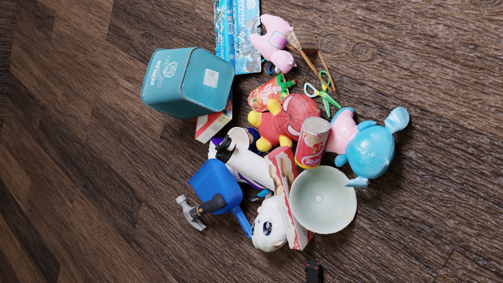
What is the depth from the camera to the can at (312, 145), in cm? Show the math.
Edges: (318, 117), (305, 168)
Physical size across the view ≈ 13.1 cm
Size in pixels = √((318 - 305)² + (168 - 117)²) = 53 px
Focal length ≈ 360 px
Distance from the camera = focal length · physical size / size in pixels = 360 · 13.1 / 53 = 89.0 cm
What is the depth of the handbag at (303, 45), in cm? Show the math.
Edges: (286, 36), (335, 88)
Physical size across the view ≈ 18.3 cm
Size in pixels = √((335 - 286)² + (88 - 36)²) = 71 px
Distance from the camera = focal length · physical size / size in pixels = 360 · 18.3 / 71 = 92.8 cm
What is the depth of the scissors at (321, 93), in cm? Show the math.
Edges: (304, 84), (330, 116)
Physical size across the view ≈ 10.9 cm
Size in pixels = √((330 - 304)² + (116 - 84)²) = 41 px
Distance from the camera = focal length · physical size / size in pixels = 360 · 10.9 / 41 = 95.7 cm
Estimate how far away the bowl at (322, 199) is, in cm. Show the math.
Edges: (322, 165), (322, 234)
Physical size across the view ≈ 17.9 cm
Size in pixels = 234 - 165 = 69 px
Distance from the camera = focal length · physical size / size in pixels = 360 · 17.9 / 69 = 93.4 cm
